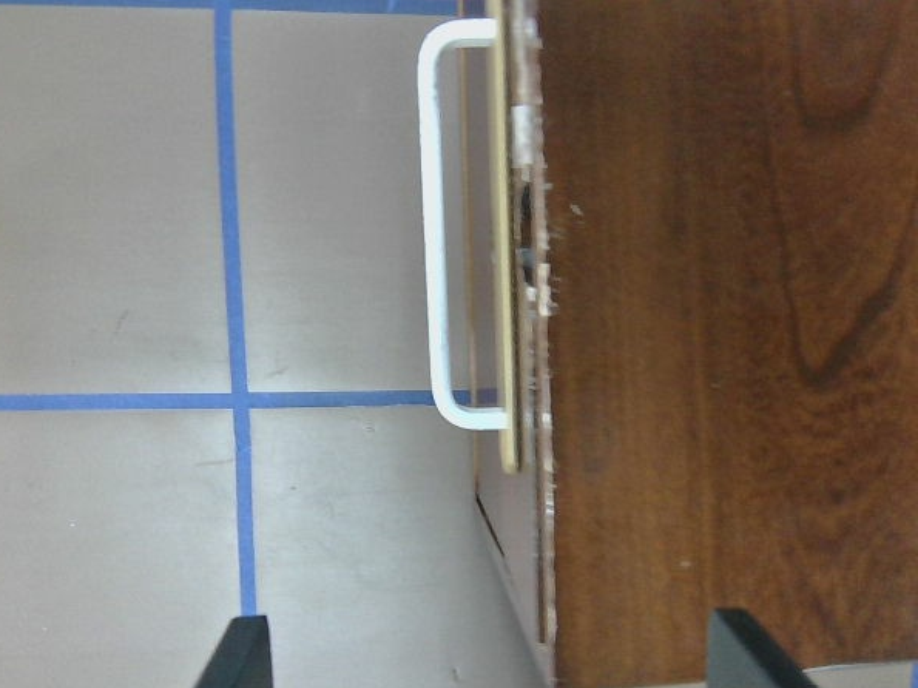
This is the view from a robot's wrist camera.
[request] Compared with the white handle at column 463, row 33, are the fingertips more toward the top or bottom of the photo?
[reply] bottom
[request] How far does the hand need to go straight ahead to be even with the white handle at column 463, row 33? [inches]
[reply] 5.8
